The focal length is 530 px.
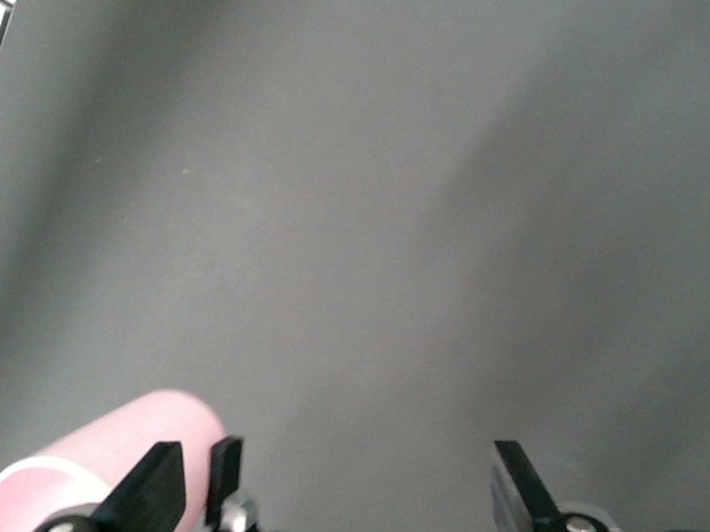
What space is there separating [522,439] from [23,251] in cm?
67.3

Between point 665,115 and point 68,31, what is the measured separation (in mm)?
635

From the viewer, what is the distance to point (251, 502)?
0.777 ft

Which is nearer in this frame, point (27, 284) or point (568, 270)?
point (568, 270)

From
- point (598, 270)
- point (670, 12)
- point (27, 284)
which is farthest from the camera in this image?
point (27, 284)

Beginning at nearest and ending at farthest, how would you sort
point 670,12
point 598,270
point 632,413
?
point 670,12 → point 598,270 → point 632,413

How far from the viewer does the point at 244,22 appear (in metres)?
0.548

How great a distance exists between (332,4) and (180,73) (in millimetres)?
180

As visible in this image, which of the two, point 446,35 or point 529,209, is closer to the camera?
point 446,35

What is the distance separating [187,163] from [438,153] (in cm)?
28.3

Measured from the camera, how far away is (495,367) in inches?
24.90

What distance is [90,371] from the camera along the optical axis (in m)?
0.707

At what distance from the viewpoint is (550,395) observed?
635 millimetres

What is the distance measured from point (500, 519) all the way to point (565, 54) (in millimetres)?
502

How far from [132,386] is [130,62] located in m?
0.410

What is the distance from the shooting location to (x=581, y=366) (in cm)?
61.8

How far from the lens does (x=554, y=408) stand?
2.097ft

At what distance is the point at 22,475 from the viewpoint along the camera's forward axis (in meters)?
0.188

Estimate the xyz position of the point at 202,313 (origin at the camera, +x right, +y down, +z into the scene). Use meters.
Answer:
(-0.191, 0.060, 0.659)

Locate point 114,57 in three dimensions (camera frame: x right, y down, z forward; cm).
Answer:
(-26.2, -22.8, 57.6)

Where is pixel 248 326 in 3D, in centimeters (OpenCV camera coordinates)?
(-13.3, 7.6, 65.6)

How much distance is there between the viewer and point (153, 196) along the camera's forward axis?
0.619 meters
